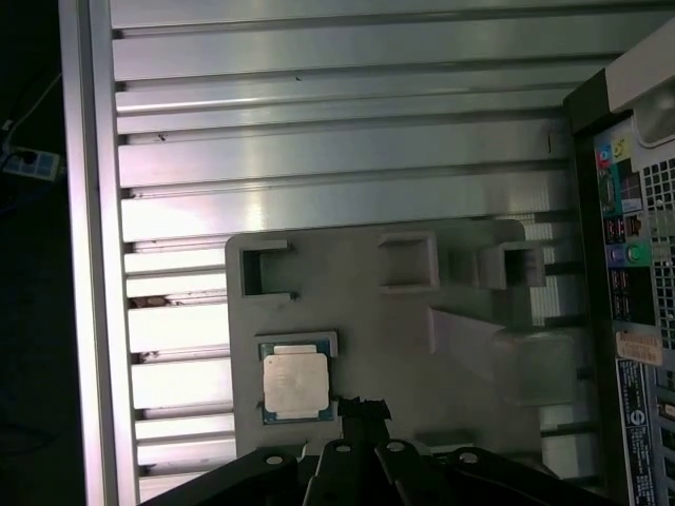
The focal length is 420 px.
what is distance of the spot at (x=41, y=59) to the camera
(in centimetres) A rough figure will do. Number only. 111
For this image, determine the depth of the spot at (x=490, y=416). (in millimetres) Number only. 298
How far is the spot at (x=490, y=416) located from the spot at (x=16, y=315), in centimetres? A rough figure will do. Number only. 122
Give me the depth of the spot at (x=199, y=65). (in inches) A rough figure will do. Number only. 12
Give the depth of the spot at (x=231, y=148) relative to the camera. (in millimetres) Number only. 304
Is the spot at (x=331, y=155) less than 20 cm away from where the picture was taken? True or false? False.
